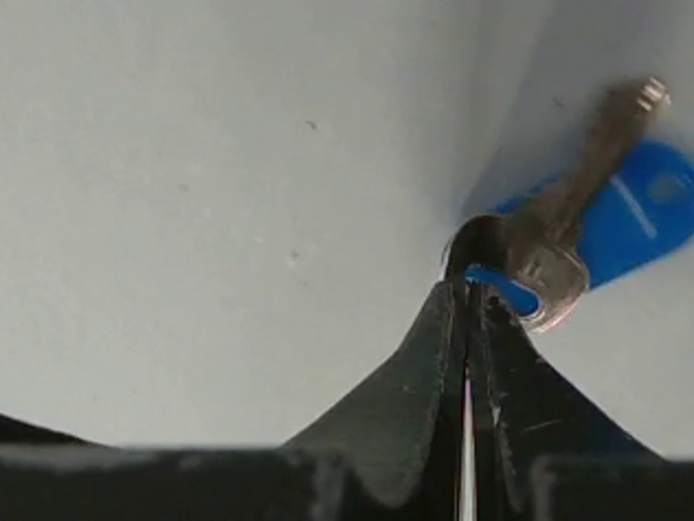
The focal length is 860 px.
In the depth comparison of the spot at (644, 383) and the spot at (231, 53), the closer one is the spot at (231, 53).
Measured in 3D, the distance from the spot at (644, 383) to the spot at (506, 227) is 6 cm.
From where the picture was taken, the spot at (132, 284) is about 19 cm away.
The spot at (319, 168) lies at roughly 16 cm from the camera.
